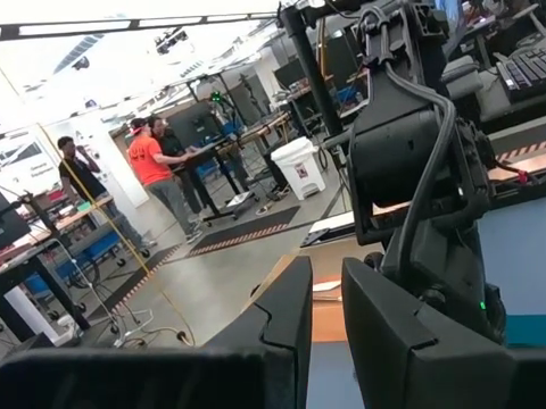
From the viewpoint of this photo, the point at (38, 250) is 10ft away.
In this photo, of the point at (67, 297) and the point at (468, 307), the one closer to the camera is the point at (468, 307).
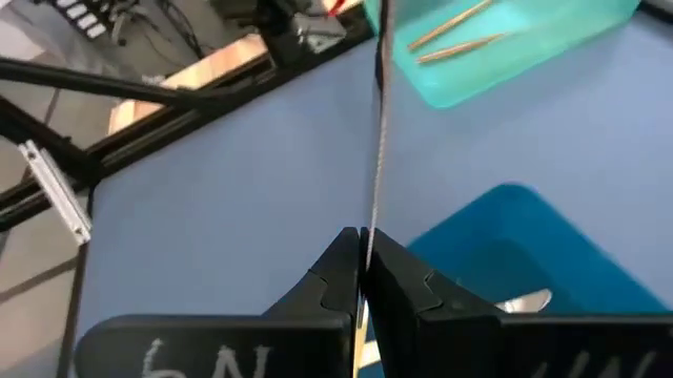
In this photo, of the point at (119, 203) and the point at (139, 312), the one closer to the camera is the point at (139, 312).
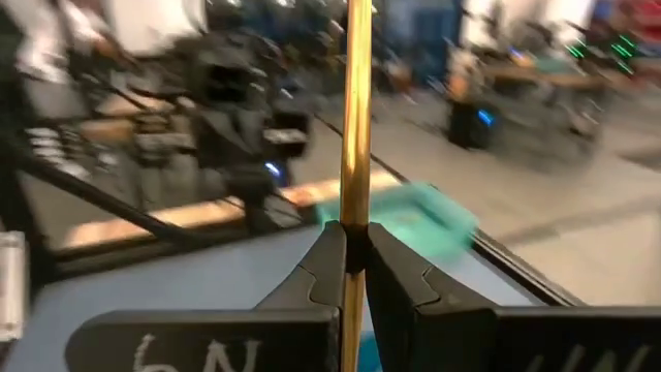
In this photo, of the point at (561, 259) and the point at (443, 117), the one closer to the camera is the point at (561, 259).
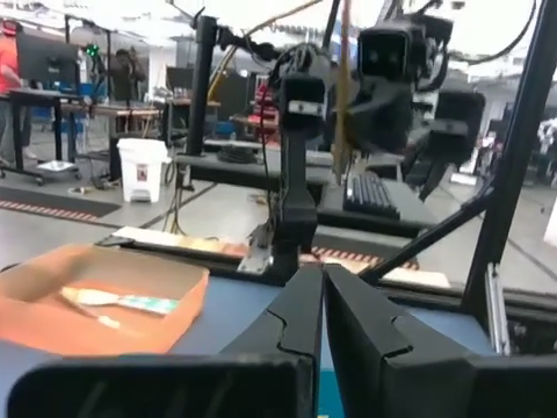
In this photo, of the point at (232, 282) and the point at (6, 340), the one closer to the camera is the point at (6, 340).
